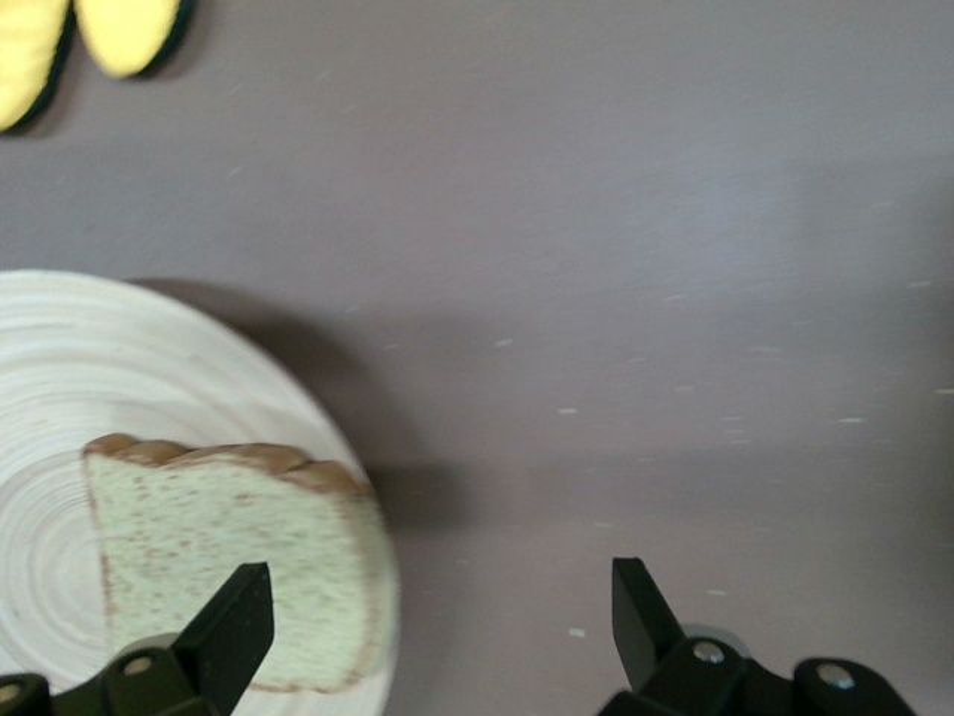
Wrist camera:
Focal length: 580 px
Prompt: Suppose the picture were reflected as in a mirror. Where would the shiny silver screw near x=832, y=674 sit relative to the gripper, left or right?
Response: left

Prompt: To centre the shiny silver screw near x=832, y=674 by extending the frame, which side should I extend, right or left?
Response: right

